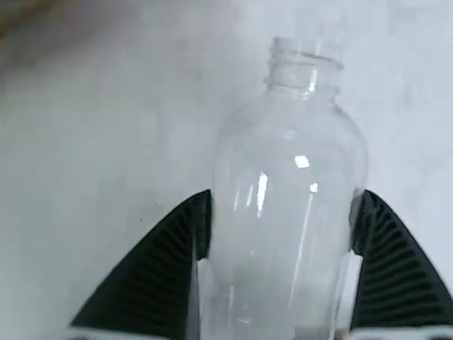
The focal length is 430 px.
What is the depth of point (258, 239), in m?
0.130
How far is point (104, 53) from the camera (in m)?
0.179
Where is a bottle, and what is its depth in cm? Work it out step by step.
Location: (291, 171)
Edge pixels: (213, 208), (350, 227)
Size in the image = √((350 - 213)² + (227 - 208)²) = 138 px
True size ≈ 4.3 cm
Depth = focal length × true size / size in the image = 430 × 4.3 / 138 = 13.4 cm
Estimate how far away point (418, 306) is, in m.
0.091
